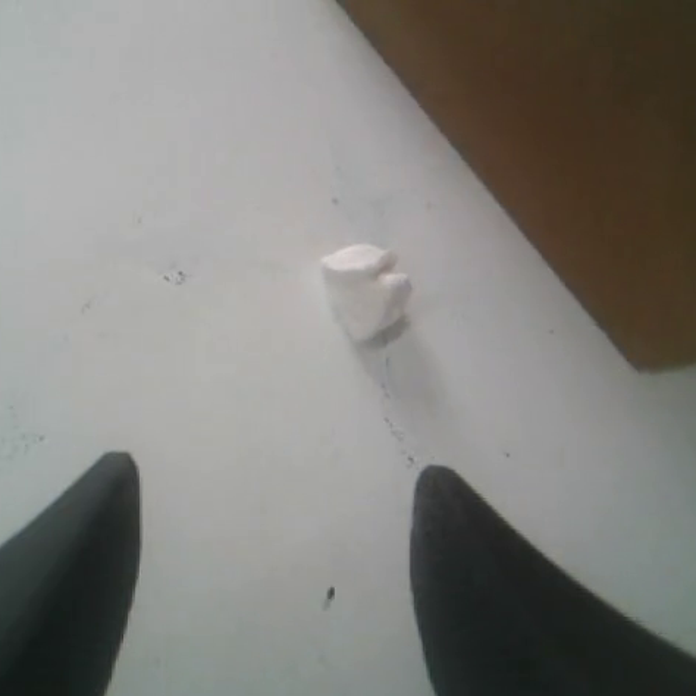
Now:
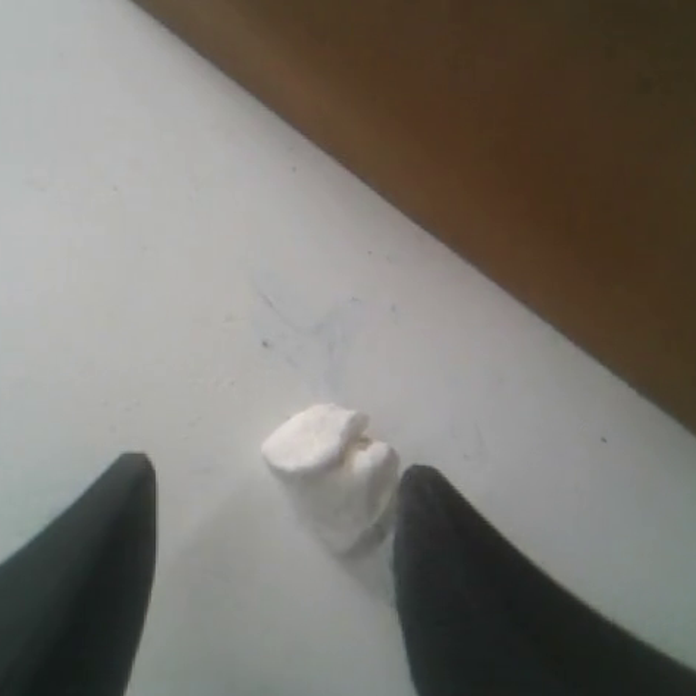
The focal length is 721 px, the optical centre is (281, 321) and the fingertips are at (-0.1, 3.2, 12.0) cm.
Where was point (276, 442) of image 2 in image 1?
[331, 258]
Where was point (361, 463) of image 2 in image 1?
[388, 281]
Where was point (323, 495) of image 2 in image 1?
[356, 296]
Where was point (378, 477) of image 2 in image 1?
[395, 295]
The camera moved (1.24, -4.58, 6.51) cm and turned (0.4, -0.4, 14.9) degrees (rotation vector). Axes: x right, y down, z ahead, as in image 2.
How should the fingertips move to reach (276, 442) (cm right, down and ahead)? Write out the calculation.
Match in image 1: (331, 258)
Lens distortion: small
Without the rotation = (331, 258) rotated by (-0.4, 0.4, -14.9) degrees = (319, 252)
Disparity in y = 252 − 442 = -190 px
Pixels from centre = 252 − 321 = -69 px
Depth = (focal length × move down − pixels from centre × move ahead) / disparity = (721 × (-4.58) − (-69) × 6.51) / (-190) = (-3302.18 − (-449.19)) / (-190) = -2852.99 / (-190) = 15.0 cm
Right of the camera = (x − centre x) × depth / focal length = (276 − 281) × 15.0 / 721 = -0.1 cm
Down from the camera = (y − centre y) × depth / focal length = (442 − 321) × 15.0 / 721 = 2.5 cm
From the fingertips = (right, down, depth) − fingertips = (-0.1, 2.5, 15.0) − (-0.1, 3.2, 12.0) = (0.0, -0.7, 3.0) cm
Between the fingers? no
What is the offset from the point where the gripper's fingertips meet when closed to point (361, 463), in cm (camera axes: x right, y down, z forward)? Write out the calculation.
Match in image 1: (388, 281)
Lens distortion: small
Without the rotation = (388, 281) rotated by (-0.4, 0.4, -14.9) degrees = (380, 259)
Disparity in y = 259 − 463 = -204 px
Pixels from centre = 259 − 321 = -62 px
Depth = (focal length × move down − pixels from centre × move ahead) / disparity = (721 × (-4.58) − (-62) × 6.51) / (-204) = (-3302.18 − (-403.62)) / (-204) = -2898.56 / (-204) = 14.2 cm
Right of the camera = (x − centre x) × depth / focal length = (361 − 281) × 14.2 / 721 = 1.6 cm
Down from the camera = (y − centre y) × depth / focal length = (463 − 321) × 14.2 / 721 = 2.8 cm
From the fingertips = (right, down, depth) − fingertips = (1.6, 2.8, 14.2) − (-0.1, 3.2, 12.0) = (1.7, -0.4, 2.2) cm
Between the fingers? no
